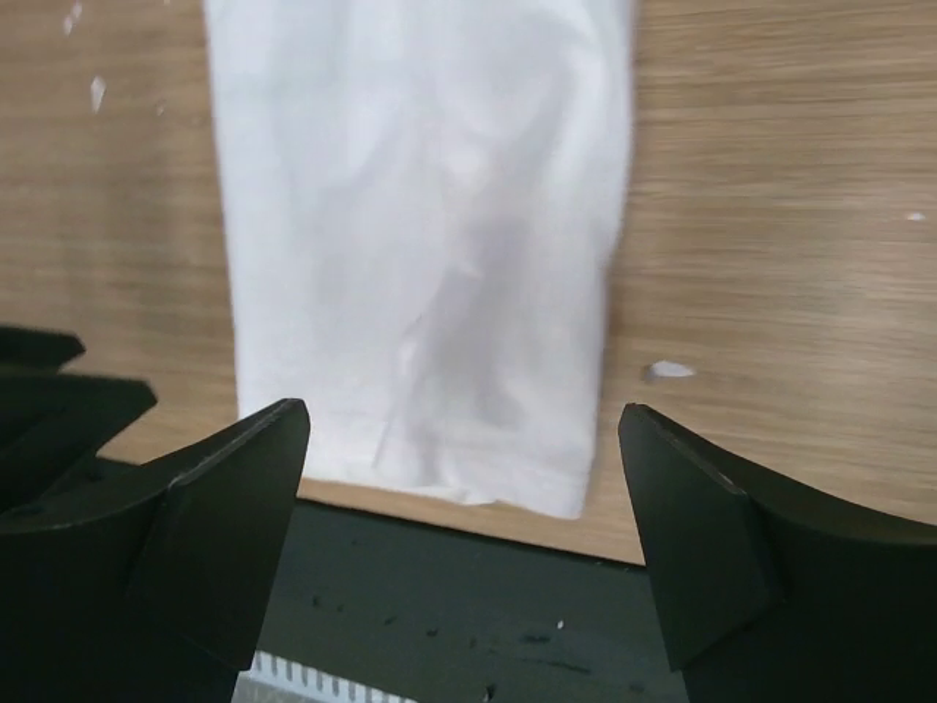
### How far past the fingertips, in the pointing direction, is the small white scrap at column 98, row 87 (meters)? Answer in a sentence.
In the pointing direction, the distance still to close between the jaws and the small white scrap at column 98, row 87 is 0.238 m.

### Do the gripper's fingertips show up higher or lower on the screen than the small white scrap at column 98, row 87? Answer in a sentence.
In the photo, the gripper's fingertips appear lower than the small white scrap at column 98, row 87.

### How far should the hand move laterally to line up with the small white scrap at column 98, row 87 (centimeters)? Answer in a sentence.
In the left-right direction, the small white scrap at column 98, row 87 is displaced from the claw by 20.9 cm left.

